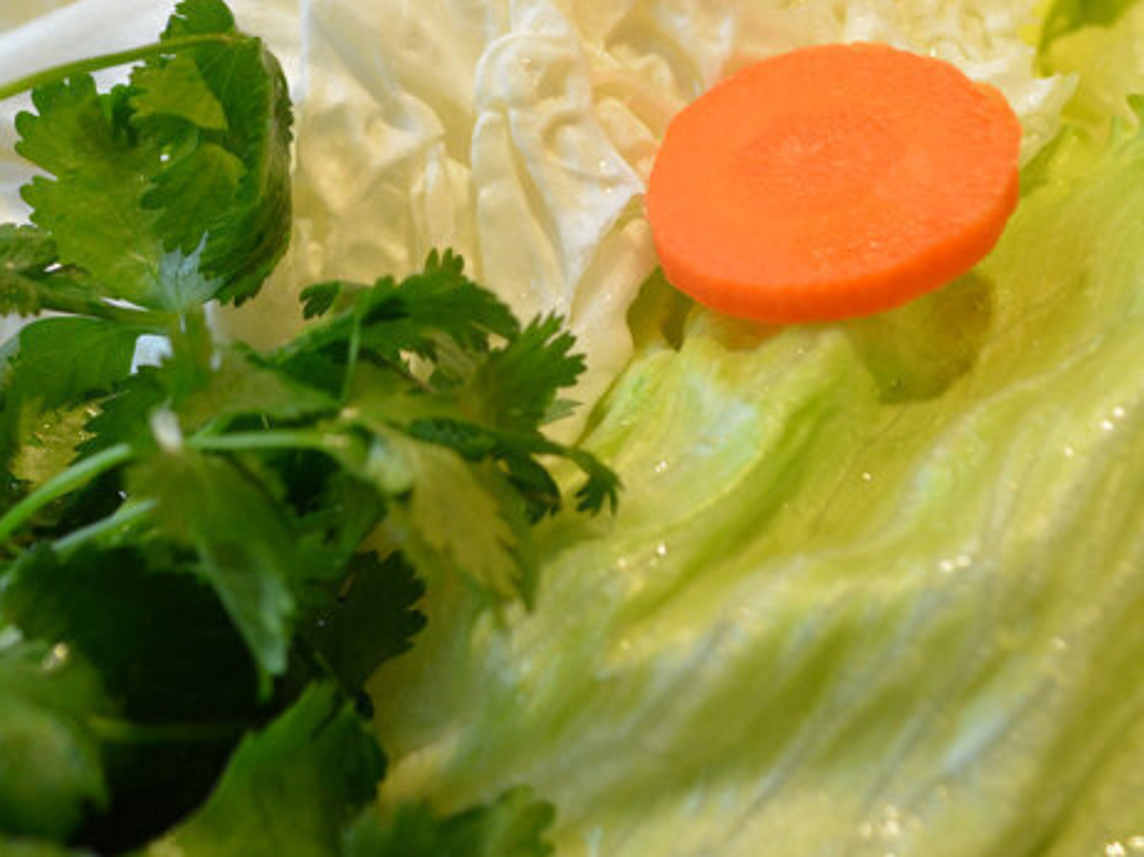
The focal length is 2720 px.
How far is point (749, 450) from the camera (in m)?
0.28
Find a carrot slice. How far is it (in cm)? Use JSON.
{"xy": [831, 183], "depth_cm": 29.9}
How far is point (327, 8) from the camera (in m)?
0.31
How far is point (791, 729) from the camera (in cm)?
25.6
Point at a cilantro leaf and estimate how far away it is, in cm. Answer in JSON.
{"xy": [166, 169], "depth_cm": 28.6}
